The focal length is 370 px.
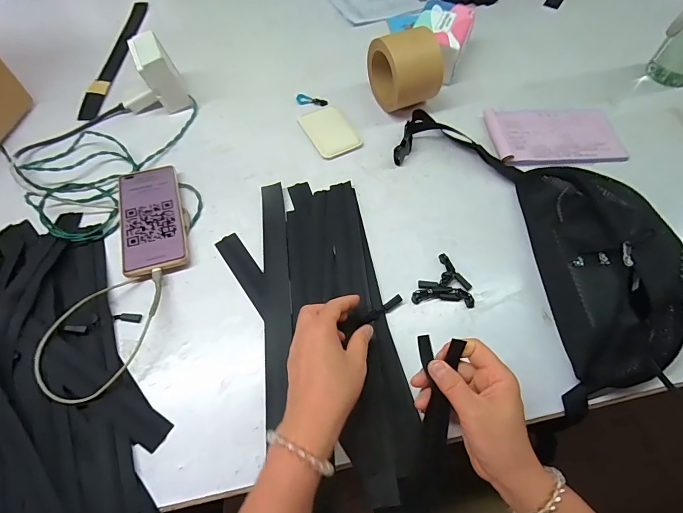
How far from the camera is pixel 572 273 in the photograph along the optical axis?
15.90 inches

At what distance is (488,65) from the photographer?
68.6 cm

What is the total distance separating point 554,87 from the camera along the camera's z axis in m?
0.684

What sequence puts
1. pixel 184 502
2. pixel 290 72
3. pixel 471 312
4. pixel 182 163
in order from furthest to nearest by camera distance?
1. pixel 290 72
2. pixel 182 163
3. pixel 471 312
4. pixel 184 502

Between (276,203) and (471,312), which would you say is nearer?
(471,312)

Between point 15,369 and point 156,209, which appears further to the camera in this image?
point 156,209

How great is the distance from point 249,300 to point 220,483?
0.613 feet

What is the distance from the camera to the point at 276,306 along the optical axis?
0.443 meters

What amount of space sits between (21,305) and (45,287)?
1.21 inches

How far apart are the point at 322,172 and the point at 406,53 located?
0.195 metres

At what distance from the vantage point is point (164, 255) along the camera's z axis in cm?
46.3

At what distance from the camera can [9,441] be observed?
1.182 feet

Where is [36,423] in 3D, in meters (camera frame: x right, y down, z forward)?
(-0.289, 0.158, 0.360)

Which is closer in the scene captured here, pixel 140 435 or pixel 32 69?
pixel 140 435

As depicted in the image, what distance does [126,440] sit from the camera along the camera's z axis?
37.0 centimetres

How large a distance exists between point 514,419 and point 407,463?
113 millimetres

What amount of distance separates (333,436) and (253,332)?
0.545ft

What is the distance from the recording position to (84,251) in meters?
0.484

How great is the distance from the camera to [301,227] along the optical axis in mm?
499

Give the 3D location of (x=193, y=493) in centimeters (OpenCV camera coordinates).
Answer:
(-13.8, 22.2, 35.3)

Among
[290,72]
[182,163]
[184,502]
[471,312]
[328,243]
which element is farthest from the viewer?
[290,72]

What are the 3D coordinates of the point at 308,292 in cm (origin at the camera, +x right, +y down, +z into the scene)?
(-3.9, 4.4, 45.2)

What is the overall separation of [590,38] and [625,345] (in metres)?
0.608
